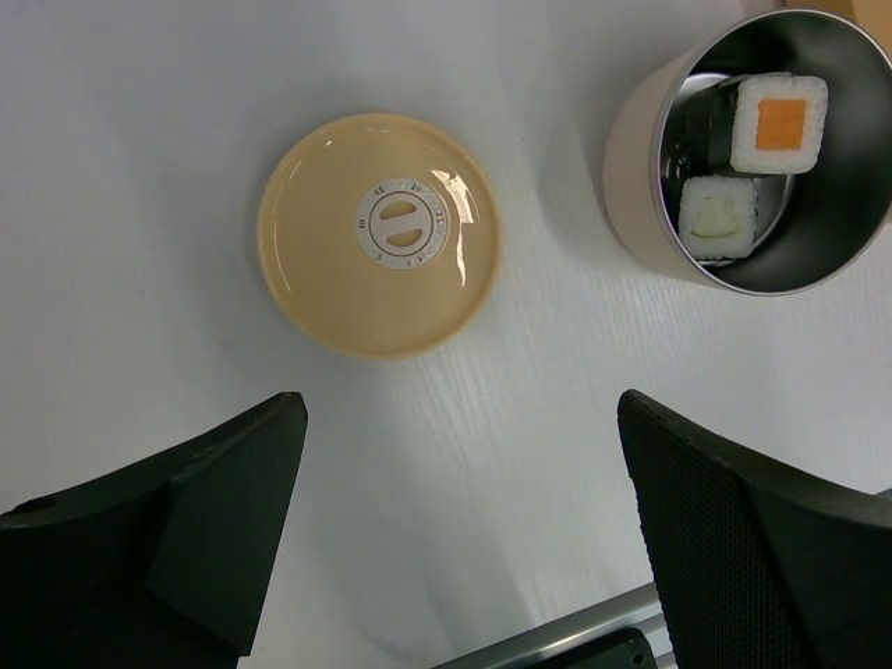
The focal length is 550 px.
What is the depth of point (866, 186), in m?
0.242
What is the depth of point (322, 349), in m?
0.275
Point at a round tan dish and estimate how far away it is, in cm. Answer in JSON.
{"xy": [379, 229], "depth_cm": 25.9}
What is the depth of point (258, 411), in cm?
12.7
